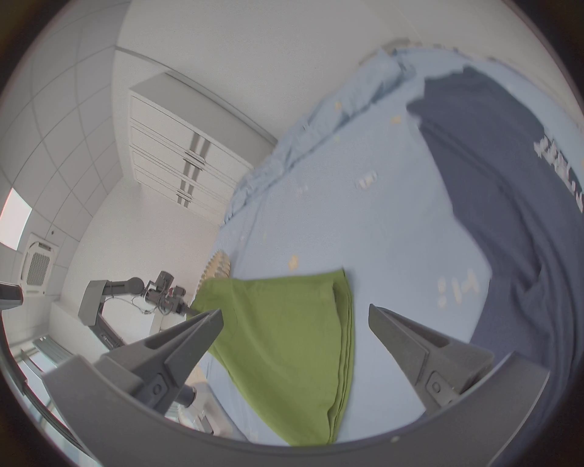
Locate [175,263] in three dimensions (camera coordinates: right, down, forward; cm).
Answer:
(-229.3, 57.3, 268.9)

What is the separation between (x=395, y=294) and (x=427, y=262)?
0.188 feet

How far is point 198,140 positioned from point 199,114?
260 millimetres

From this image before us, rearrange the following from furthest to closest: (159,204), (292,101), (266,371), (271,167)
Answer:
1. (159,204)
2. (292,101)
3. (271,167)
4. (266,371)

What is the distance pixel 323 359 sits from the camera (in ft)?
0.631

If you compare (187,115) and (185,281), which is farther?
(185,281)

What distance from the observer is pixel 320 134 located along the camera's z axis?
54.5 centimetres

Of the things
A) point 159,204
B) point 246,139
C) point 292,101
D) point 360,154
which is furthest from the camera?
point 159,204

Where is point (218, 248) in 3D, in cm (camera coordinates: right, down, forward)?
(-54.0, 10.6, 110.7)

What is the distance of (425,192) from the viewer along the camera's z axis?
0.615 ft

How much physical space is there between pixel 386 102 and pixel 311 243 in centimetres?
49.0

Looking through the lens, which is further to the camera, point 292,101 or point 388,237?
point 292,101

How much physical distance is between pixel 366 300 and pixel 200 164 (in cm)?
184.5

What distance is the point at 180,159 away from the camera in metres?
1.401

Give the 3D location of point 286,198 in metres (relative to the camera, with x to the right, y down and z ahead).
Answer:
(-0.018, -0.126, 0.559)

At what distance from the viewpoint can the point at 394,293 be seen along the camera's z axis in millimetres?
171

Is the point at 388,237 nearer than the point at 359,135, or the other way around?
the point at 388,237

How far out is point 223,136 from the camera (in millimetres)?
1254

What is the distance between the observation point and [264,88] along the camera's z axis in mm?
1145

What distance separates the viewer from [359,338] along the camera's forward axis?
0.176 meters

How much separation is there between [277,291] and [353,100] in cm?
64.7

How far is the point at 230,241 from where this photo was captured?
909 millimetres

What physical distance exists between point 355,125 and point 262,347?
0.660 meters
